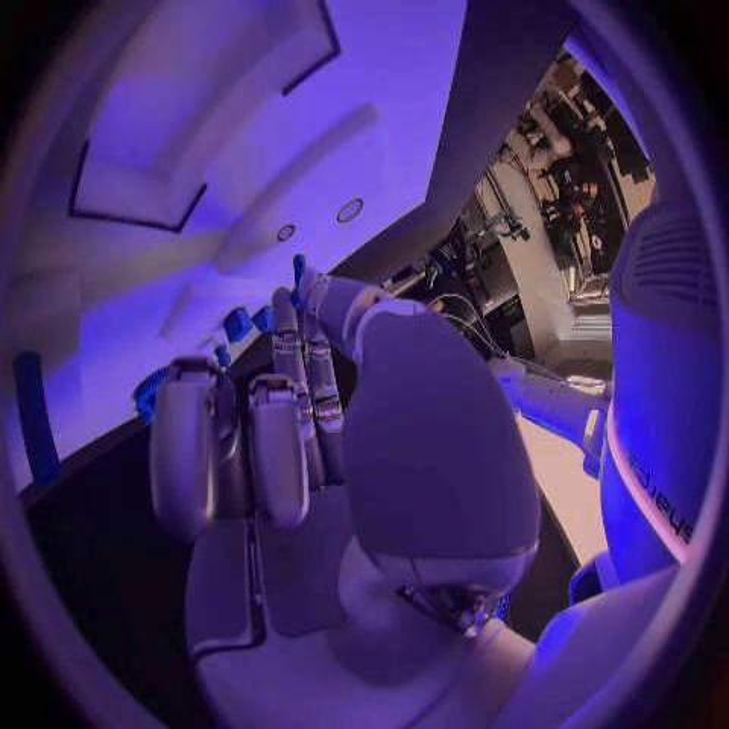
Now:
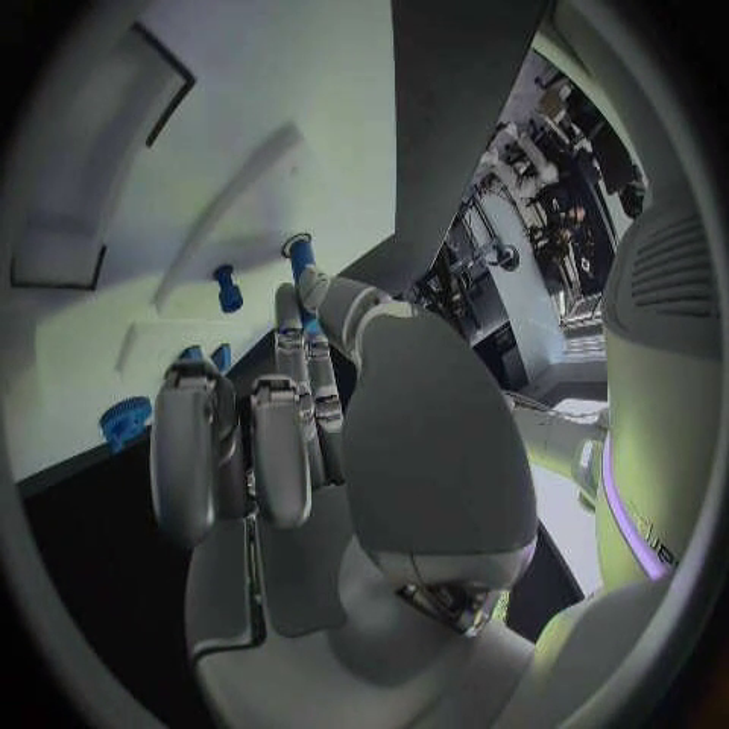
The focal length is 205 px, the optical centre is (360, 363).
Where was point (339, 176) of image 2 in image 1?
[393, 152]
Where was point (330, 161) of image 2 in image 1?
[390, 138]
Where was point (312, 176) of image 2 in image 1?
[374, 150]
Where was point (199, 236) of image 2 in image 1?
[274, 194]
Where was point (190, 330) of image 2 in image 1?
[244, 290]
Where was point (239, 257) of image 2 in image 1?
[303, 218]
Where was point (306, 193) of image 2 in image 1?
[366, 164]
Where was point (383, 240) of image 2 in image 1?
[413, 208]
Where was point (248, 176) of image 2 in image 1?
[328, 144]
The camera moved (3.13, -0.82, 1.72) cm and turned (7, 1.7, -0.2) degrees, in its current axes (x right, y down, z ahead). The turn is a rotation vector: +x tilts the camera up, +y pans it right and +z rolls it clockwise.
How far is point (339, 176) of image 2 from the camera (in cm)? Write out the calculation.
In image 1: (393, 152)
Lens distortion: too large to triangulate
Depth ≈ 10.3 cm
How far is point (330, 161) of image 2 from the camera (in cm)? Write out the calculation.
In image 1: (390, 138)
Lens distortion: too large to triangulate
Depth ≈ 9.0 cm
